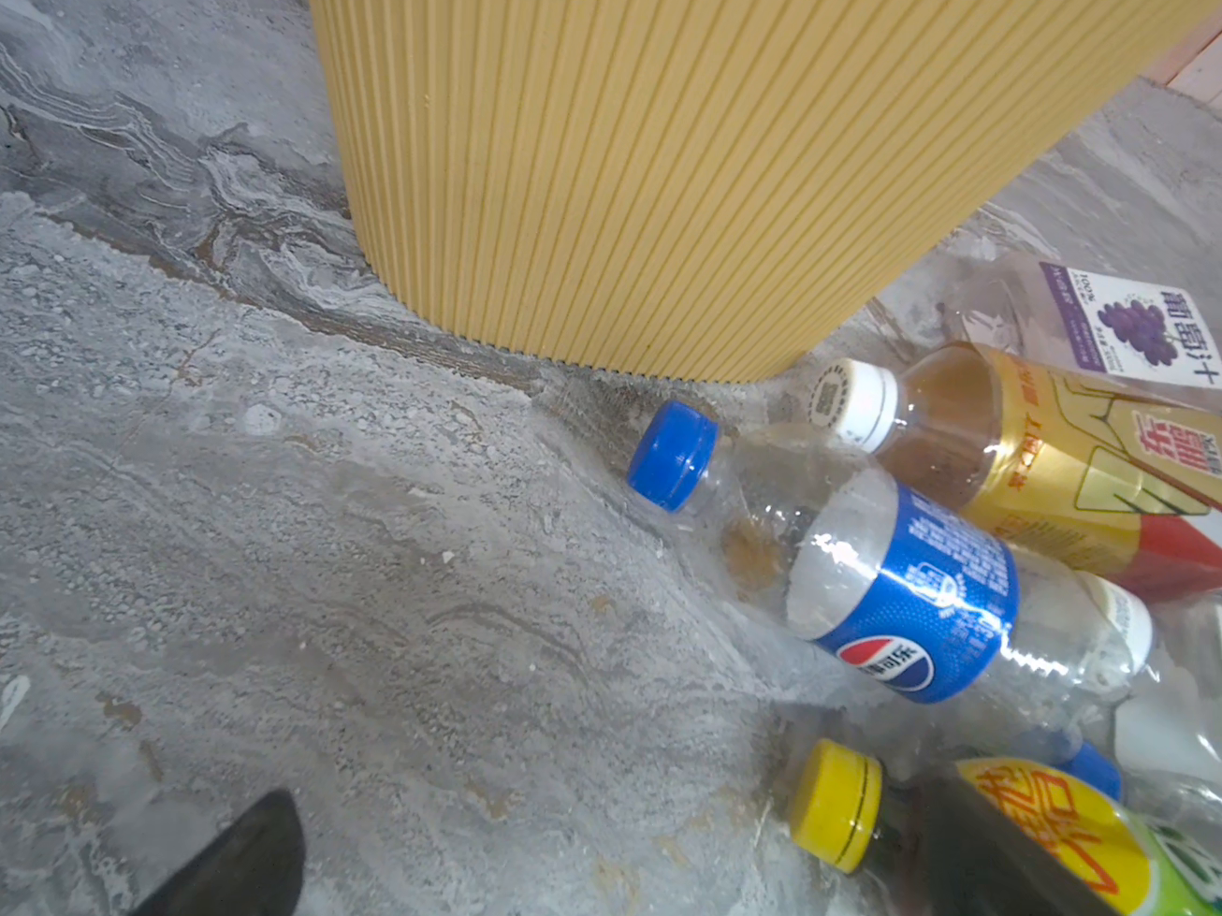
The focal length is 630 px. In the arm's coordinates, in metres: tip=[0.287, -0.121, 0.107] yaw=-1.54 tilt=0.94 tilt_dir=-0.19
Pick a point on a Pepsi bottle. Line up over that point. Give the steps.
Pepsi bottle: at (898, 590)
Spot straight below the gripper: (509, 805)
Offset right in the picture ~ 0.099 m
Offset up in the picture ~ 0.049 m
Picture right, in the arm's axes = (cos(yaw), sin(yaw)) = (cos(-1.54), sin(-1.54)) = (0.031, -1.000)
Picture up, in the arm's axes = (-sin(yaw), cos(yaw)) = (1.000, 0.031)
Move = offset right * picture right + offset up * picture up = 0.099 * (0.031, -1.000) + 0.049 * (1.000, 0.031) = (0.052, -0.097) m
Goal = tip + move = (0.287, -0.121) + (0.052, -0.097) = (0.339, -0.218) m
Distance to move = sqrt(0.052**2 + (-0.097)**2) = 0.110 m
Lined up to begin with (within 0.02 m)? 0.110 >= 0.02, so no
